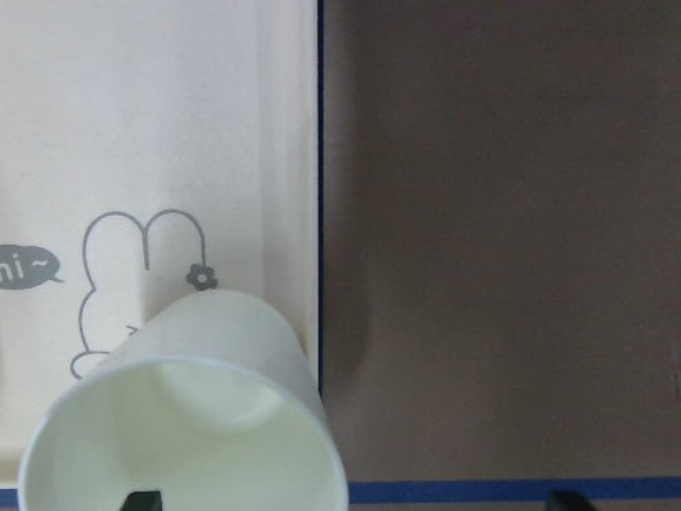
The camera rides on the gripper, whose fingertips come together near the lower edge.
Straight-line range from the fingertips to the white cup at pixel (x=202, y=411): 0.09m.
